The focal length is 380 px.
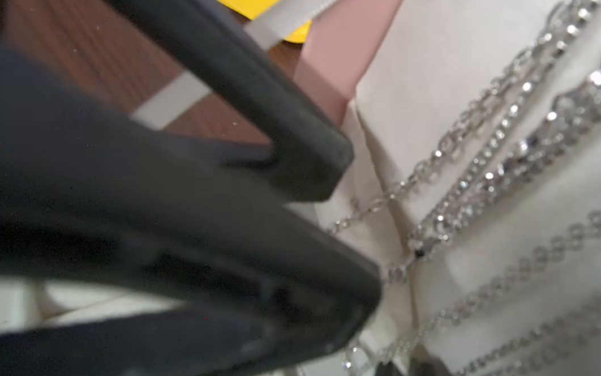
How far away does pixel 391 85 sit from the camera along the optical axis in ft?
0.360

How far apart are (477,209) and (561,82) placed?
1.33 inches

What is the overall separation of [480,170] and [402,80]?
36 millimetres

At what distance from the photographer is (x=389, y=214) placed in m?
0.114

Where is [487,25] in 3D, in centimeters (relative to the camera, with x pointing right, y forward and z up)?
(4.0, 7.3, 3.3)

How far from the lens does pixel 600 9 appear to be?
5.1cm

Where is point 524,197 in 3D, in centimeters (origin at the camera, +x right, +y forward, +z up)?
(4.8, 7.4, -0.2)

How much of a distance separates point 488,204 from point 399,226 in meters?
0.033

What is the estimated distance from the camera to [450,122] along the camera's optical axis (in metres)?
0.089

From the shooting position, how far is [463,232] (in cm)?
9.0

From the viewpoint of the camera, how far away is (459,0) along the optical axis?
0.079 meters

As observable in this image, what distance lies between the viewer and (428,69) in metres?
0.094

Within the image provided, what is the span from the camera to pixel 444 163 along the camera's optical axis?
94 mm

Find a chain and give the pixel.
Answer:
[406,344]
